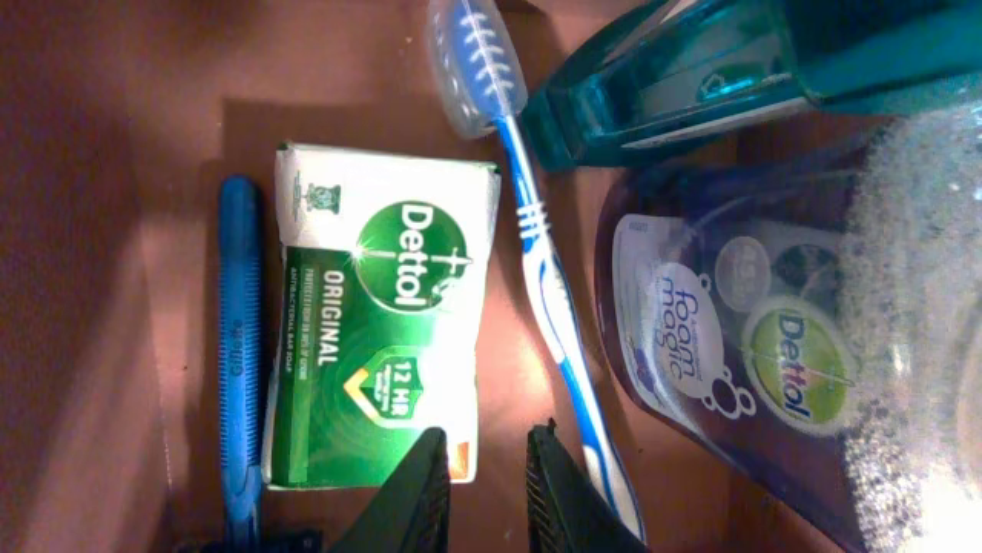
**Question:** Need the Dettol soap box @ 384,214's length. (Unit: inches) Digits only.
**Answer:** 3.3

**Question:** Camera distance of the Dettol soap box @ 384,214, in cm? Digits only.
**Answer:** 12.1

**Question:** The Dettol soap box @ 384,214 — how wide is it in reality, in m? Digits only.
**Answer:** 0.048

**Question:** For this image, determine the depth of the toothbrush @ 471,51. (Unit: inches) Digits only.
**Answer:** 5.1

